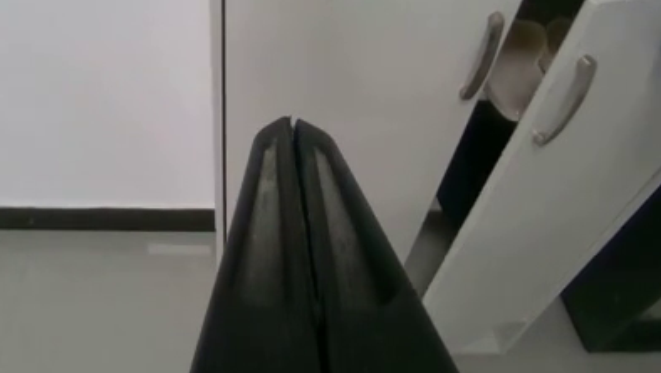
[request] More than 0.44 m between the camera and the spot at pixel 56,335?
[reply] yes
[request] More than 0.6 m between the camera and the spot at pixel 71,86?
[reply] yes
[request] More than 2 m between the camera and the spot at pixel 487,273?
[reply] no
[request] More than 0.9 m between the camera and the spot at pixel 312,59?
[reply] no
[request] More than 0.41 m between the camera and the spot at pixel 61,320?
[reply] yes
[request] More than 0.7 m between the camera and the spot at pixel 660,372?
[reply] yes
